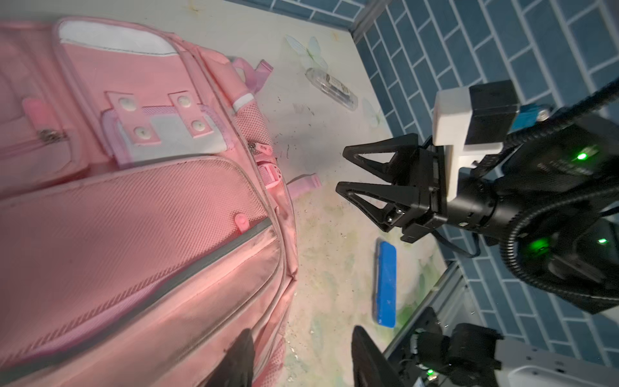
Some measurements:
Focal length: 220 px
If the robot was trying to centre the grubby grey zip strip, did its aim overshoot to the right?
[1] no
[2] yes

[2]

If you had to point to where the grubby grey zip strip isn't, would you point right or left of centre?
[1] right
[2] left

[1]

